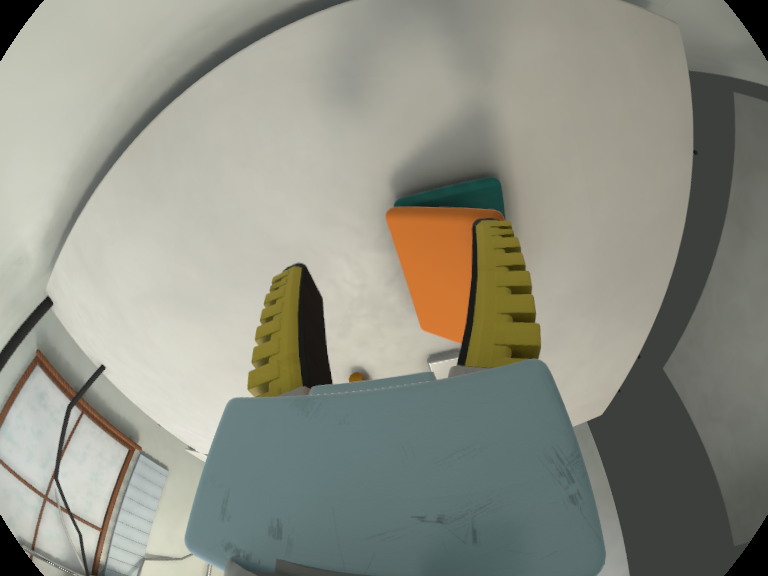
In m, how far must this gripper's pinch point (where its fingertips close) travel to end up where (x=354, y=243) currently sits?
0.130

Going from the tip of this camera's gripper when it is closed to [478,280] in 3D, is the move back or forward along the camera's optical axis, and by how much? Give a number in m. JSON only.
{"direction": "back", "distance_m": 0.050}

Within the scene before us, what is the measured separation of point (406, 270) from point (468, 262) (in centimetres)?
6.6

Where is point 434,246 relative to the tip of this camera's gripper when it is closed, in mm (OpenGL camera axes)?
(34, 19, -55)

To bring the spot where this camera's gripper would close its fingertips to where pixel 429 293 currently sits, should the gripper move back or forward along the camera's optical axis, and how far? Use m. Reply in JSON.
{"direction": "forward", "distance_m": 0.094}

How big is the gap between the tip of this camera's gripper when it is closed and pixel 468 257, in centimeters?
6.9

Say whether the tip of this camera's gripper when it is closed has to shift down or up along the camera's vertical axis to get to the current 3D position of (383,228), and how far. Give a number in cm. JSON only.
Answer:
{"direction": "up", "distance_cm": 4.5}

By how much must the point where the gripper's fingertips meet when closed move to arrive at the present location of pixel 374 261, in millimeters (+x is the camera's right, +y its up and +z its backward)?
(-13, 16, -133)

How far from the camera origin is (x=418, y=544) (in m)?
0.026

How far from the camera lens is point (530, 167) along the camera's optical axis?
0.208m

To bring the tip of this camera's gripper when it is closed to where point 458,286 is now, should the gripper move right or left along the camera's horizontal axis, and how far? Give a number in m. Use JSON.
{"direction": "right", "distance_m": 0.054}

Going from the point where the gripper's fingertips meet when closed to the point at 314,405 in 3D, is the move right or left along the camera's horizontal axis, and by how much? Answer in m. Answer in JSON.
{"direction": "left", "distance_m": 0.019}

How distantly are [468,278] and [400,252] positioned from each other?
6.3 cm

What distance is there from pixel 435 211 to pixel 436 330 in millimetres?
128

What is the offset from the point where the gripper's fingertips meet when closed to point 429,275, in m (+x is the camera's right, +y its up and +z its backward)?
(0.034, -0.001, -0.079)

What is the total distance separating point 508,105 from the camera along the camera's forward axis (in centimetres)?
17.7

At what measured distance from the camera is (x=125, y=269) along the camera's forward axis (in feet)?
0.923

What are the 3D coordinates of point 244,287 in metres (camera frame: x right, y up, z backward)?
(-0.169, 0.001, -0.295)

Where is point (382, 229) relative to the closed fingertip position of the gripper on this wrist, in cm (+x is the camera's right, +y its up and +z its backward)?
(-0.5, 4.4, -11.2)

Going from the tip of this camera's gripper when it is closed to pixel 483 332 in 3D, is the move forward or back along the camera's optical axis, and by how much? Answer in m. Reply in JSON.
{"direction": "back", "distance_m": 0.071}
